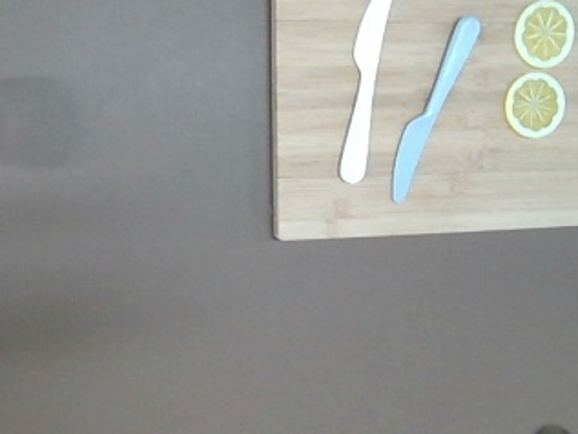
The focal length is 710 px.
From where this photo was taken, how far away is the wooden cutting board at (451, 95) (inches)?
about 25.7 inches
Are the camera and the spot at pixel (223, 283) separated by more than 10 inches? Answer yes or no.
yes
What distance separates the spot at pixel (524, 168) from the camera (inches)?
about 26.8 inches
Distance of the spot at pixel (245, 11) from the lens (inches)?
about 23.5 inches
